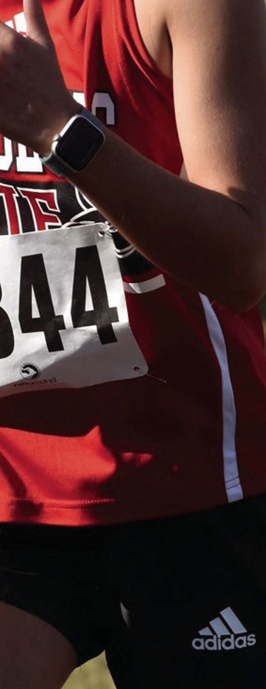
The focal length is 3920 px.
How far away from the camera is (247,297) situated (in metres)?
5.02

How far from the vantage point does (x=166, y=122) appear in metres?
5.12

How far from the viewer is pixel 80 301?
529 centimetres

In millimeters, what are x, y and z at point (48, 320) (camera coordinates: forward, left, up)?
(5305, 114, 32)

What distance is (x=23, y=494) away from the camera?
17.6 ft

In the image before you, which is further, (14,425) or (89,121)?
(14,425)

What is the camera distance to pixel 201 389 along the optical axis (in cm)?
538

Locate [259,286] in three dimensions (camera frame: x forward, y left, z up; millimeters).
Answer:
(4998, -161, 74)

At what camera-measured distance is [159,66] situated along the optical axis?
5.03m

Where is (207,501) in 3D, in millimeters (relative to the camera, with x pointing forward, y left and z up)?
(5382, -102, -216)

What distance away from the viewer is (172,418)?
5.34 metres

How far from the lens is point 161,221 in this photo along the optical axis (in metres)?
4.74

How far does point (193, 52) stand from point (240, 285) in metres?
0.30

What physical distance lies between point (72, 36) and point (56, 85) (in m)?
0.49

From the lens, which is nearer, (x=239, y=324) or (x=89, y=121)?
(x=89, y=121)

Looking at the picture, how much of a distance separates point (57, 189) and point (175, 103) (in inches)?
9.3

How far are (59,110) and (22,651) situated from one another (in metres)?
0.95

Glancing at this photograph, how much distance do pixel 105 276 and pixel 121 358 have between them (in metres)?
0.11

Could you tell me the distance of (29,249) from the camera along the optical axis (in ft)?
17.3

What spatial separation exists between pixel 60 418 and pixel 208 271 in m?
0.58
